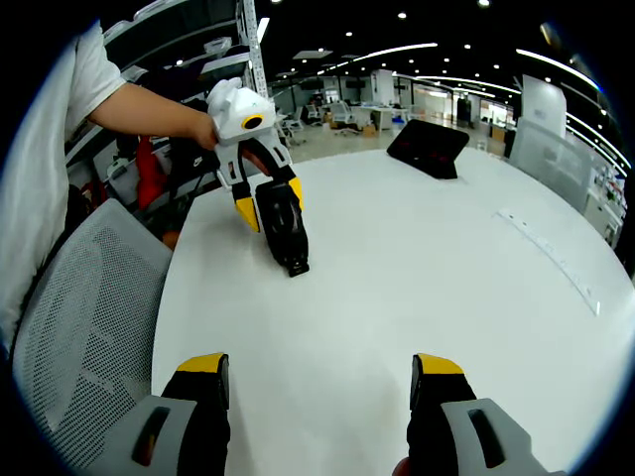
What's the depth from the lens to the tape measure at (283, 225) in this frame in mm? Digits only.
221
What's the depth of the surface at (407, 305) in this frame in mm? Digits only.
187
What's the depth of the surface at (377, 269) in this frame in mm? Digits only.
227
